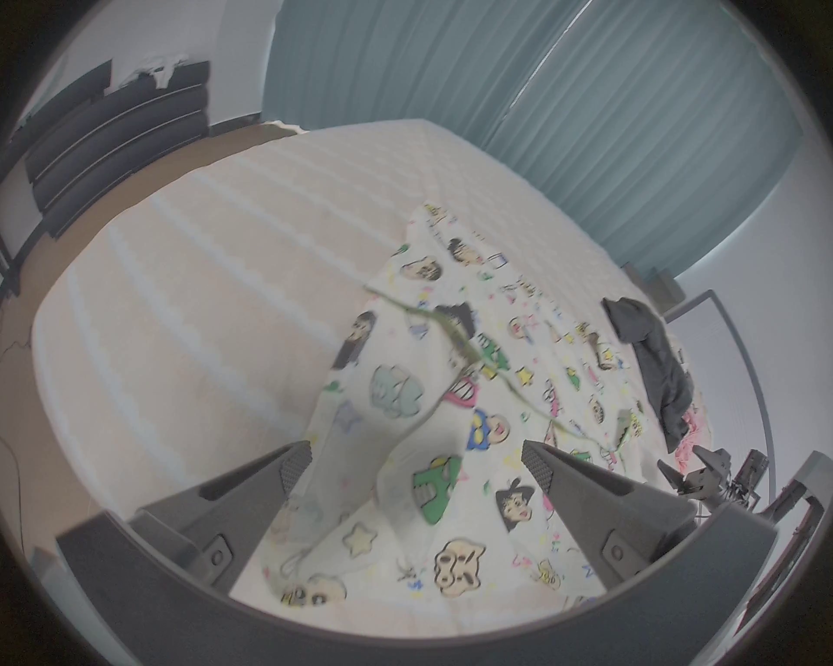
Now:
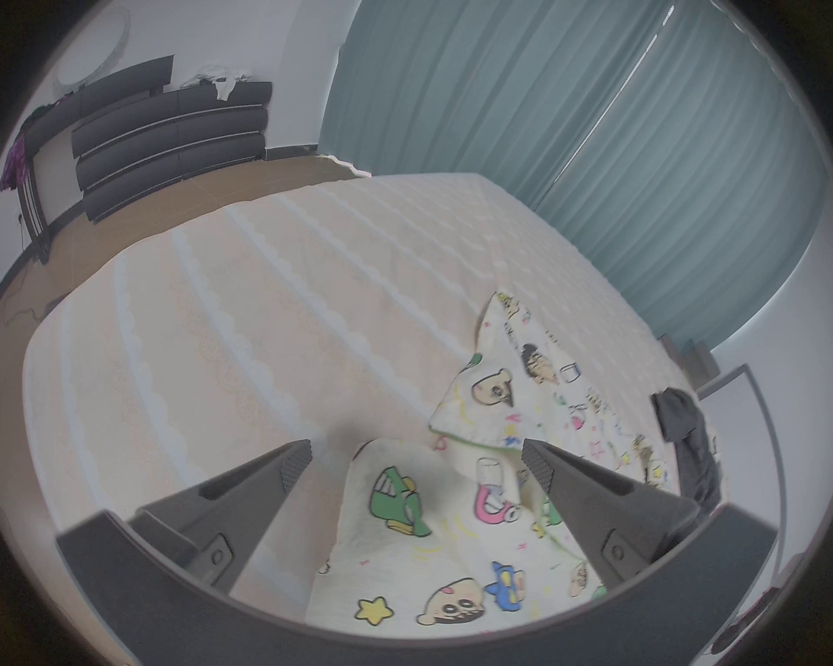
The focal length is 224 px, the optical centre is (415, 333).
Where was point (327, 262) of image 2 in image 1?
[279, 194]
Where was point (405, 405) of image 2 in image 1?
[343, 273]
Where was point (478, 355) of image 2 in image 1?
[406, 245]
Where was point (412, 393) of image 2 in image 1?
[348, 267]
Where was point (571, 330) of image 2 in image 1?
[506, 237]
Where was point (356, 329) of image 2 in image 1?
[304, 231]
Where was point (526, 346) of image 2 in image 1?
[452, 241]
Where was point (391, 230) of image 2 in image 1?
[331, 167]
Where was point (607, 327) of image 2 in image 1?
[550, 242]
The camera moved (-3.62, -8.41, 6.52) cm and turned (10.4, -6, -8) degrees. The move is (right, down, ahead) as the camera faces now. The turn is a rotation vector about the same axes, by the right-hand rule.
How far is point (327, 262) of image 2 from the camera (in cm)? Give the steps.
In image 1: (279, 194)
Lens distortion: too large to triangulate
Estimated depth: about 22.8 cm
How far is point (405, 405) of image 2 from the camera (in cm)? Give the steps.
In image 1: (343, 273)
Lens distortion: small
Without the rotation = (343, 273) rotated by (-10.4, 6, 8) degrees = (376, 309)
Parallax in y = 309 - 405 = -96 px
Pixels from centre = 309 - 333 = -24 px
Depth = (focal length * move down - pixels from centre * move ahead) / parallax = (224 * (-8.41) - (-24) * 6.52) / (-96) = (-1883.84 - (-156.48)) / (-96) = -1727.36 / (-96) = 18.0 cm
